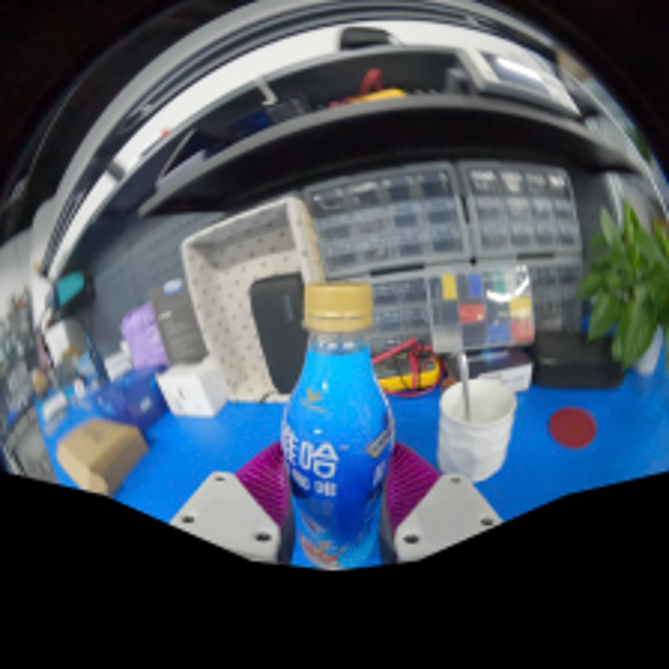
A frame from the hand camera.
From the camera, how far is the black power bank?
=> about 41.8 cm
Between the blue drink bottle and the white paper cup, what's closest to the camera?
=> the blue drink bottle
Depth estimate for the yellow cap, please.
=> about 9.4 cm
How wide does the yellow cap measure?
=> about 2.5 cm
